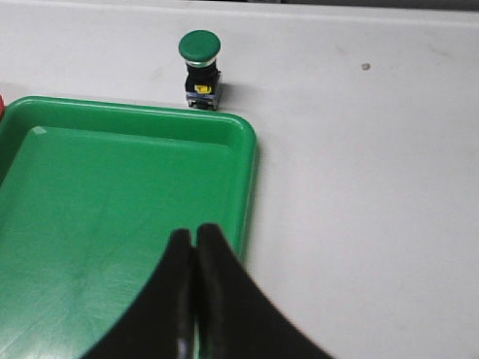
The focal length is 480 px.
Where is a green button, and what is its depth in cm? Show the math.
Position in the image: (199, 47)
Edges: (179, 46), (220, 46)
Apparent size = 220 - 179 = 41 px
Actual size: about 3.7 cm
Depth = focal length * actual size / apparent size = 480 * 3.7 / 41 = 43.3 cm
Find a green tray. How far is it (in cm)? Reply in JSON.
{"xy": [79, 193], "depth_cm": 43.7}
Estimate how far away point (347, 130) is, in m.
0.453
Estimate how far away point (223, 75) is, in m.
0.509
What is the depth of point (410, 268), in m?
0.372
